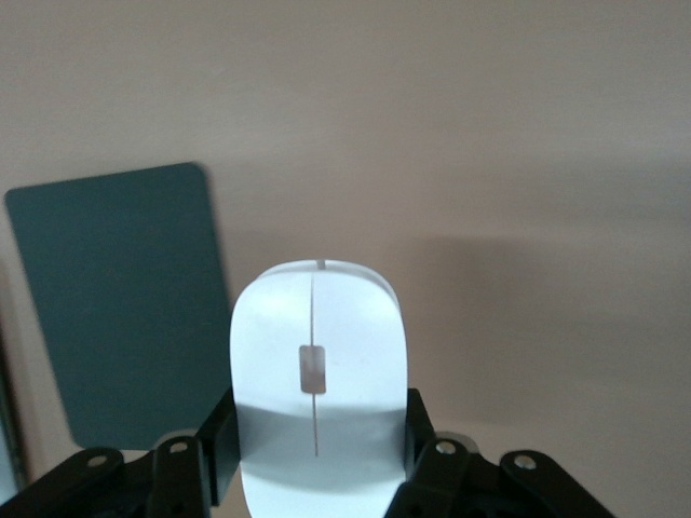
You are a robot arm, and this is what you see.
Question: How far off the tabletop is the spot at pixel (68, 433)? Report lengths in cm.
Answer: 0.0cm

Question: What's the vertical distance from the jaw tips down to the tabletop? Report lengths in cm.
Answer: 10.1cm

